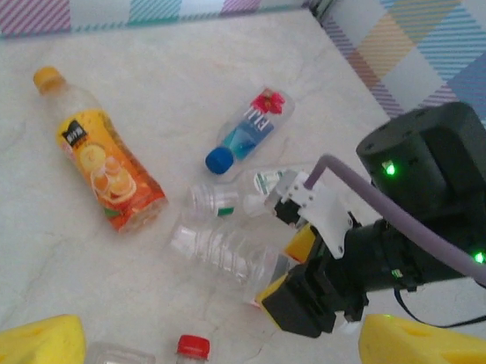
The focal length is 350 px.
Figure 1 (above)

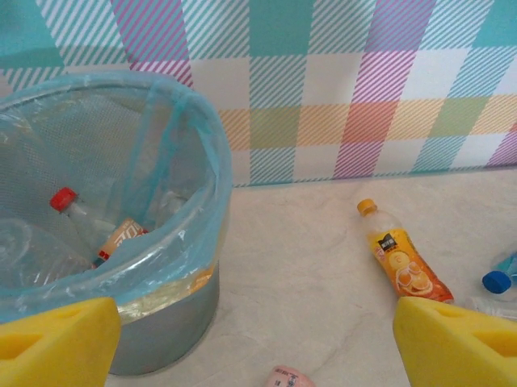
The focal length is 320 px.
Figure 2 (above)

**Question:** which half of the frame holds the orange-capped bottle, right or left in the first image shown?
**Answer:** Left.

